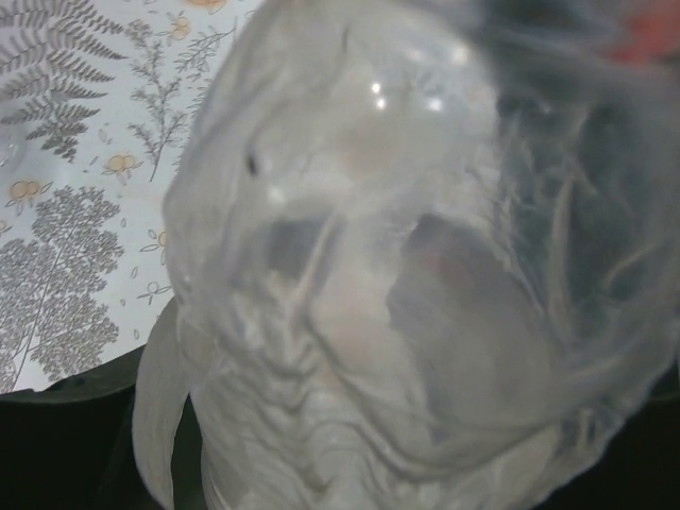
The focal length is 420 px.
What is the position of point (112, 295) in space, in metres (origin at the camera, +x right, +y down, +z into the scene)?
(-0.134, 0.023, 0.253)

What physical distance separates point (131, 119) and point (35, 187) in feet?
0.241

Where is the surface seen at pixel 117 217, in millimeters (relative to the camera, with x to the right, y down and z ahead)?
(-136, -26, 263)

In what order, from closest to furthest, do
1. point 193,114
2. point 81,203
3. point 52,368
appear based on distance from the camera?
point 52,368
point 81,203
point 193,114

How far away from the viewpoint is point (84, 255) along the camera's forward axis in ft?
0.839

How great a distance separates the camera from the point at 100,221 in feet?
0.856

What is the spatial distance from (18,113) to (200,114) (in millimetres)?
117

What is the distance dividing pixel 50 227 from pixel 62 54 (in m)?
0.122

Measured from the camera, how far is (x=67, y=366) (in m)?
0.242

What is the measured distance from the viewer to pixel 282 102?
0.806 ft

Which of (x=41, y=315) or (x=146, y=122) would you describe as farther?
(x=146, y=122)

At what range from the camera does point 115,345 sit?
0.247 metres

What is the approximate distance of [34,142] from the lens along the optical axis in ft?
0.872

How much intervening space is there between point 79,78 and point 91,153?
0.184 ft

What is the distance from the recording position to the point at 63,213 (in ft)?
0.851

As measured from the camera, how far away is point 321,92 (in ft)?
0.813

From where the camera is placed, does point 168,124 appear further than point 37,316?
Yes

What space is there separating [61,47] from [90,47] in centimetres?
1.9

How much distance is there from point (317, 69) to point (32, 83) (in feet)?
0.628

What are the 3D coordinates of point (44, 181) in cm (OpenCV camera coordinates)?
(-18.3, -4.9, 26.2)

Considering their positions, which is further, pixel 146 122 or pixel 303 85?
pixel 146 122

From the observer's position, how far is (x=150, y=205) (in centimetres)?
26.7

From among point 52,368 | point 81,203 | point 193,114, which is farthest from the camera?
point 193,114
